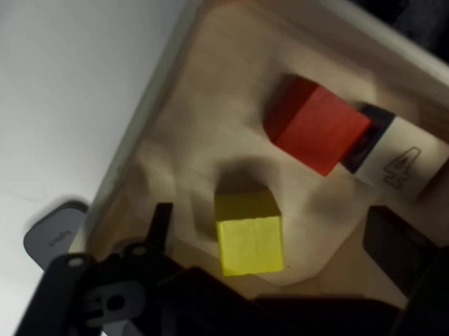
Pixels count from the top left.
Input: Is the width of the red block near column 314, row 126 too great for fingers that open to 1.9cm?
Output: yes
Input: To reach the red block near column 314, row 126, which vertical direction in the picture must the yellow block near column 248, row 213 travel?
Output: up
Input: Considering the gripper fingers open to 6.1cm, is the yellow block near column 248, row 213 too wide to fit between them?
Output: no
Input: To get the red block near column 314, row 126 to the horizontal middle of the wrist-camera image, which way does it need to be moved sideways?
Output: left
